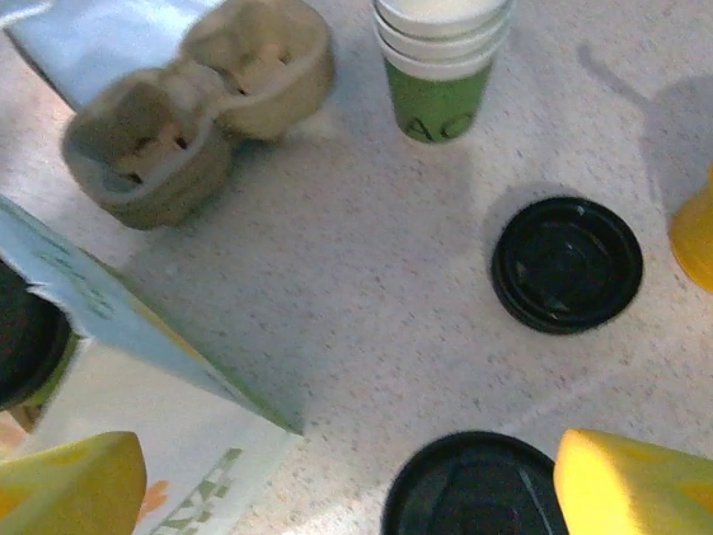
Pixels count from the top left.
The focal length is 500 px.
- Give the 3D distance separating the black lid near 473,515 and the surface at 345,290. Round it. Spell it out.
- Twenty centimetres
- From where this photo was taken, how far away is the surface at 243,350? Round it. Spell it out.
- Thirty-seven centimetres
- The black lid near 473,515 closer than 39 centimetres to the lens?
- Yes
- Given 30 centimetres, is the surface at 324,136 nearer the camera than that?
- No
